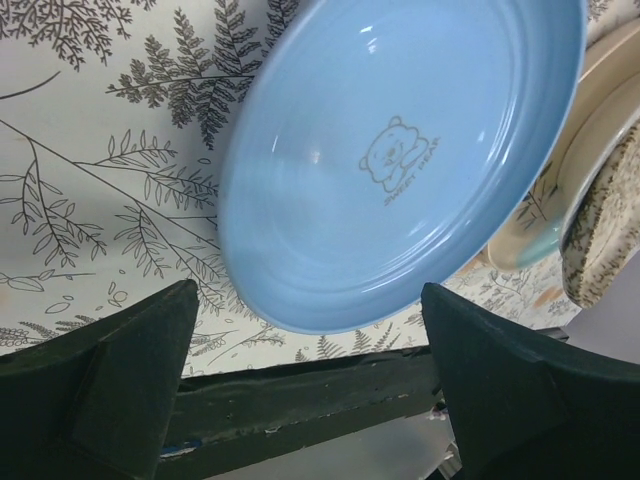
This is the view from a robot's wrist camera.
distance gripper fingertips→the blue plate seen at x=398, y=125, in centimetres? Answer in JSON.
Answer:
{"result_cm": 9.3}
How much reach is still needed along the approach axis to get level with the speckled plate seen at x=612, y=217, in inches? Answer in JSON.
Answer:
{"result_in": 4.9}
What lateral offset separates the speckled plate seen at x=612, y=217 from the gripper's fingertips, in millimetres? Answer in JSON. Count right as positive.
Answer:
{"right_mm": 231}
